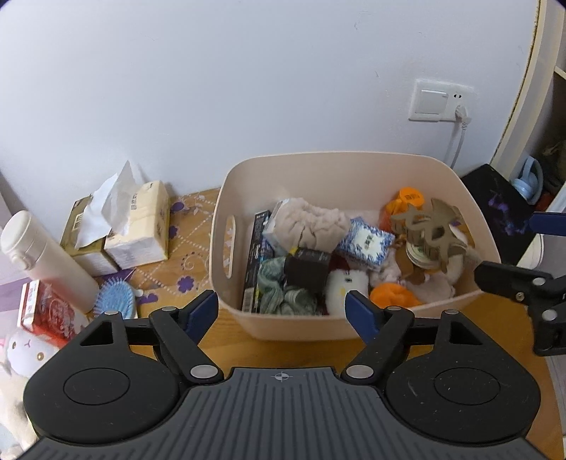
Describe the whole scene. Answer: An open, light-coloured bin filled with cloths, soft toys and other small items sits on a wooden surface. To its left are a tissue box, a white cylindrical container and a red and white box, and a power outlet is on the wall behind it. Black gripper parts fill the bottom of the view.
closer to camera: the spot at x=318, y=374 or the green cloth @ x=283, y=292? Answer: the spot at x=318, y=374
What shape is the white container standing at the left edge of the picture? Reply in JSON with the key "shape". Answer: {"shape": "cylinder"}
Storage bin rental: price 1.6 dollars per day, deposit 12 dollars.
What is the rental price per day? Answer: The rental price is 1.6 dollars per day.
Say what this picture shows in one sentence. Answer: A black robot gripper is in front of an open bin of mixed items on a wooden surface against a pale wall.
